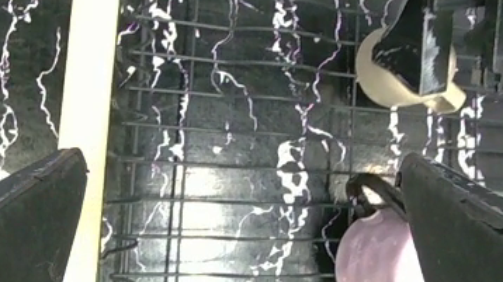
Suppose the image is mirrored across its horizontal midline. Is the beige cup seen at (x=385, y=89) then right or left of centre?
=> right
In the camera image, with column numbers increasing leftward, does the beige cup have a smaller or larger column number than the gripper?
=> smaller
